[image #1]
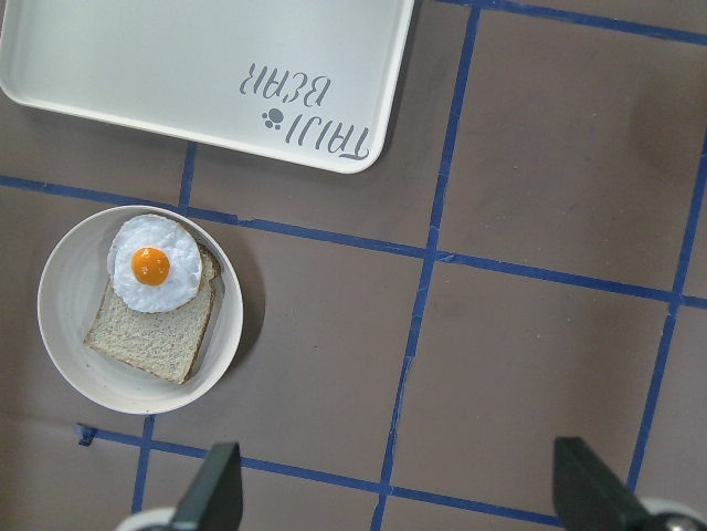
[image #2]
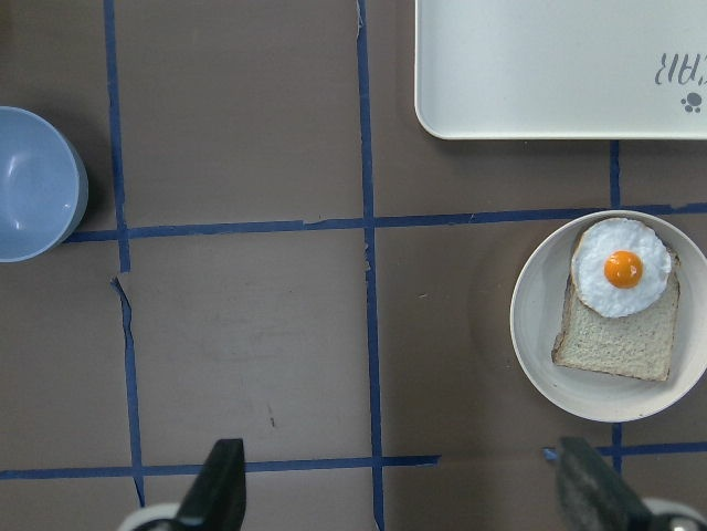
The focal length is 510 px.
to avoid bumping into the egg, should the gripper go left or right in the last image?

Left

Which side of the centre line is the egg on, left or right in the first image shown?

Left

